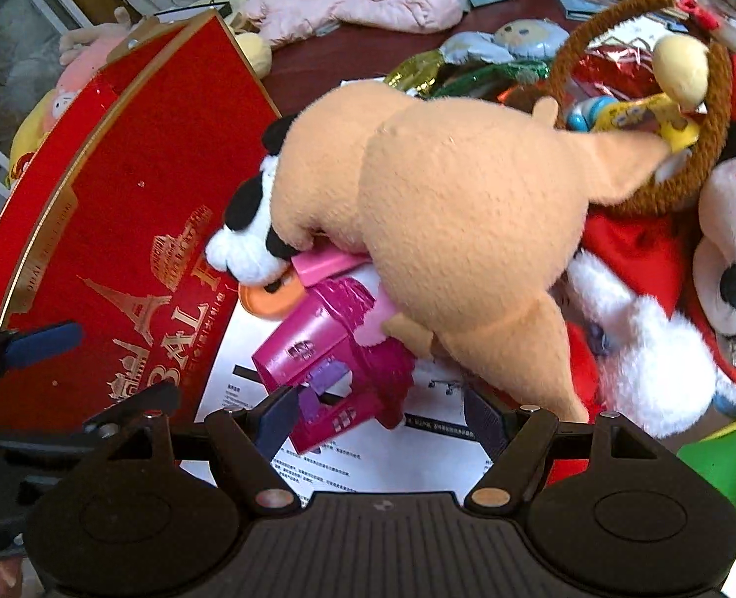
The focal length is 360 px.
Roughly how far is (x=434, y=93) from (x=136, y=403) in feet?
1.159

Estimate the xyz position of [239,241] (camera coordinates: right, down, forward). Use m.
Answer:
(-0.106, -0.048, 0.289)

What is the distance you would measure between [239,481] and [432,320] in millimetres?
125

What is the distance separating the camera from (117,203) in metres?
0.226

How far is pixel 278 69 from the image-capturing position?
24.27 inches

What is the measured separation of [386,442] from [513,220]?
0.179 meters

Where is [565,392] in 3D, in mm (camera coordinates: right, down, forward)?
(84, 40, 137)

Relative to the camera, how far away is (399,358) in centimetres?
25.5

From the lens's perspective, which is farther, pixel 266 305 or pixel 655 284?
pixel 266 305

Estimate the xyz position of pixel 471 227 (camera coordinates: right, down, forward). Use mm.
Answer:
(41, -29, 141)

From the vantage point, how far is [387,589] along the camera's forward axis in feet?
0.123

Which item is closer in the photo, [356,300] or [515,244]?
[515,244]

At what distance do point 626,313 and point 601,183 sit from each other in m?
0.067

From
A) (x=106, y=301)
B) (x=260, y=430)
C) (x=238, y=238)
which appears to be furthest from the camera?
(x=238, y=238)

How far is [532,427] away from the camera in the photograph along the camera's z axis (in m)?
0.083

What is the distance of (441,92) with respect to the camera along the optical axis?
1.032 ft

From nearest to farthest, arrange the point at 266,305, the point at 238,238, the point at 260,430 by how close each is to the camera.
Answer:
the point at 260,430
the point at 238,238
the point at 266,305

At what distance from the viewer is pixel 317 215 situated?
207 millimetres

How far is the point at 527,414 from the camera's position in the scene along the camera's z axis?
93 millimetres

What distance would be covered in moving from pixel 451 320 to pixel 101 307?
0.255 meters

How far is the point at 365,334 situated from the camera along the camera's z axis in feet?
0.717

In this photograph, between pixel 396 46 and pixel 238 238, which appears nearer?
pixel 238 238

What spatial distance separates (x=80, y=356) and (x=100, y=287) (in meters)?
0.056
